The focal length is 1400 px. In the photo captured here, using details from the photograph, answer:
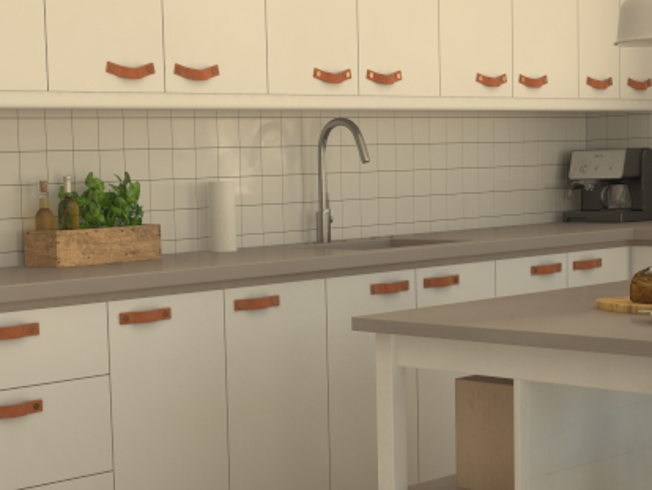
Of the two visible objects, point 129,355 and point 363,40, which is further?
point 363,40

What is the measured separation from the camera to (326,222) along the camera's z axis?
4780 millimetres

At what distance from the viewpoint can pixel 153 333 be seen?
366cm

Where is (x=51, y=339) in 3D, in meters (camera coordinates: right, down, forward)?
(-0.68, 0.23, 3.42)

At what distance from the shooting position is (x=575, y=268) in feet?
16.5

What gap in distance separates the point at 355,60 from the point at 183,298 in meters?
1.17

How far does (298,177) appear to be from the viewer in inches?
190

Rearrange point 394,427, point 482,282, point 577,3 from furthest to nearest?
point 577,3
point 482,282
point 394,427

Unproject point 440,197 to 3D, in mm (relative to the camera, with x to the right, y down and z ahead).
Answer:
(426, -176, 5359)

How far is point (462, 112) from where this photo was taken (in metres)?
5.44

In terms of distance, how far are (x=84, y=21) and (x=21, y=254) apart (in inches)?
28.3

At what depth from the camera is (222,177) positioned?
180 inches

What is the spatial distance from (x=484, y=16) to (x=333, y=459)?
1.73m

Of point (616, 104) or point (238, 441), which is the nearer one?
point (238, 441)

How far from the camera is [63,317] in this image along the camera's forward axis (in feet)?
11.3

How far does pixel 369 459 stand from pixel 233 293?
2.52ft

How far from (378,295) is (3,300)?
137 cm

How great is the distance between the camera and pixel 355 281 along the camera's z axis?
421cm

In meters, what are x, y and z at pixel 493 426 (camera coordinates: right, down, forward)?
(0.36, 0.39, 3.01)

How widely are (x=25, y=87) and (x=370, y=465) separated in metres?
1.57

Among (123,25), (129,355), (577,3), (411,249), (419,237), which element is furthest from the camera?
(577,3)

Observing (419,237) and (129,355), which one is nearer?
(129,355)

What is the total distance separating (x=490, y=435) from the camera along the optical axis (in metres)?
3.02
